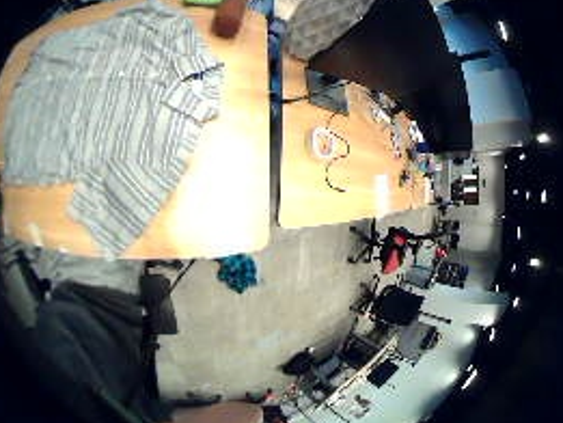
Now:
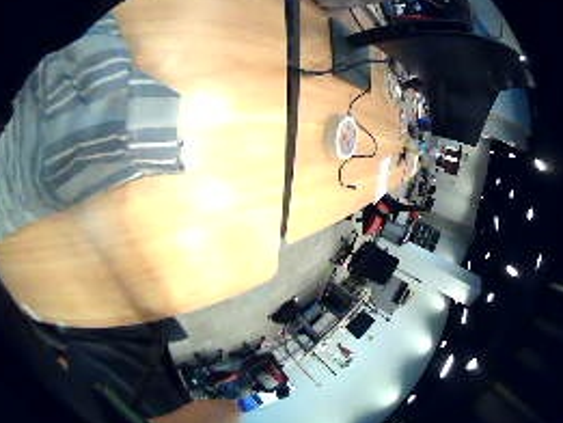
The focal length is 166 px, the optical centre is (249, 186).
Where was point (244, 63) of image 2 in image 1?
[236, 93]
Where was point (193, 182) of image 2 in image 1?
[194, 169]
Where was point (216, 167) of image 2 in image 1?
[213, 161]
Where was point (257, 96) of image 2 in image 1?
[245, 115]
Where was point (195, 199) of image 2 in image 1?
[194, 183]
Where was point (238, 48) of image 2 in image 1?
[231, 84]
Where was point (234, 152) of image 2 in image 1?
[227, 152]
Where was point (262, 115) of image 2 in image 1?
[249, 128]
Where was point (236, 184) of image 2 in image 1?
[228, 177]
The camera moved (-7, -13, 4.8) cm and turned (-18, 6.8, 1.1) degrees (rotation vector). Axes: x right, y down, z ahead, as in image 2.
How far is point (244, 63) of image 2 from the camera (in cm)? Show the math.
Same point in image 1: (236, 93)
Lens distortion: too large to triangulate
Estimated depth: about 23.4 cm
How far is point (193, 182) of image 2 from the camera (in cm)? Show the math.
Same point in image 1: (194, 169)
Lens distortion: small
With the camera's turn undone = (194, 169) rotated by (18, -6.8, -1.1) degrees = (164, 112)
Disparity in y = 112 - 182 = -70 px
Pixels from centre = 112 - 186 = -74 px
Depth = (focal length * move down - pixels from centre * move ahead) / disparity = (166 * (-13) - (-74) * 4.8) / (-70) = (-2158 - (-355.2)) / (-70) = -1802.8 / (-70) = 25.8 cm
